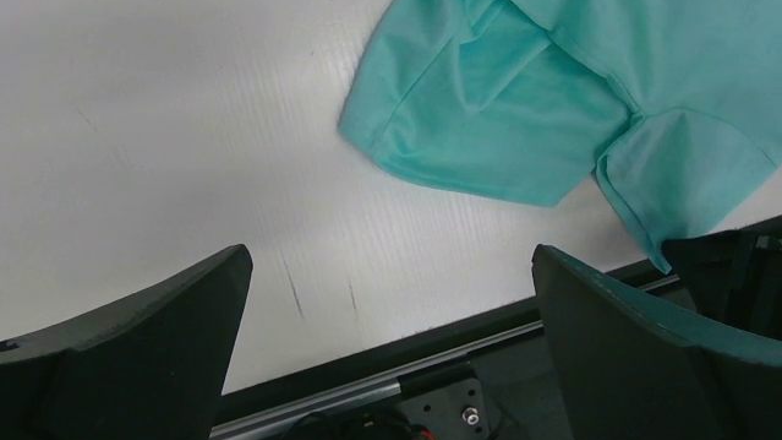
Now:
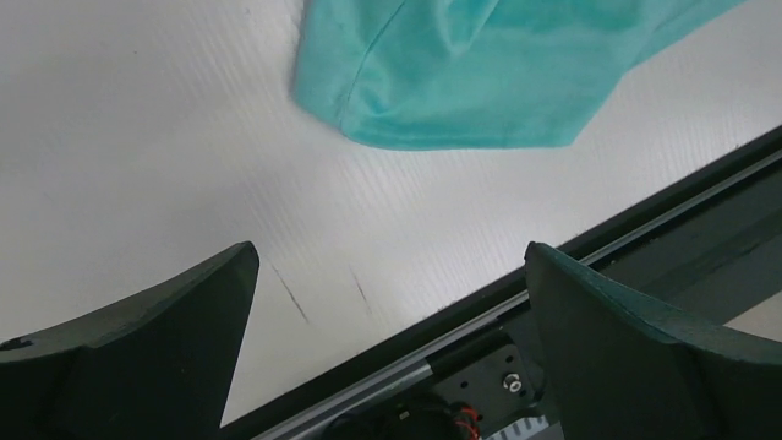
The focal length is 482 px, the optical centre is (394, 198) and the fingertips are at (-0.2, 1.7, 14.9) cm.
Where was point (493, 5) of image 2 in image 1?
[505, 84]
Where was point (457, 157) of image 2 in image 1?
[460, 200]
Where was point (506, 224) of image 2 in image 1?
[487, 270]
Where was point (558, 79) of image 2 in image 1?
[551, 151]
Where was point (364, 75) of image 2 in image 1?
[396, 118]
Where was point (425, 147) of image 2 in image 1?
[437, 186]
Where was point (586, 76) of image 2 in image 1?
[573, 153]
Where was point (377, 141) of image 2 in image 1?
[399, 173]
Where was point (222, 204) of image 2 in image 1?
[255, 197]
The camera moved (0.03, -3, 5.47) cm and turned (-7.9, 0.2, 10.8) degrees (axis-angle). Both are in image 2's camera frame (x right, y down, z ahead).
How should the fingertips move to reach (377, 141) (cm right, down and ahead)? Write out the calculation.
Match in image 1: (399, 173)
Lens distortion: small
Without the rotation = (399, 173) rotated by (7.9, -0.2, -10.8) degrees = (386, 106)
Parallax in y = 106 - 141 = -35 px
Pixels from centre = 106 - 198 = -92 px
Depth = (focal length * move down - pixels from centre * move ahead) / parallax = (482 * (-3) - (-92) * 5.47) / (-35) = (-1446 - (-503.24)) / (-35) = -942.76 / (-35) = 26.9 cm
Right of the camera = (x - centre x) * depth / focal length = (377 - 394) * 26.9 / 482 = -0.9 cm
Down from the camera = (y - centre y) * depth / focal length = (141 - 198) * 26.9 / 482 = -3.2 cm
From the fingertips = (right, down, depth) - fingertips = (-0.9, -3.2, 26.9) - (-0.2, 1.7, 14.9) = (-0.7, -4.9, 12.0) cm
Would the fingertips close on that exact spot? no
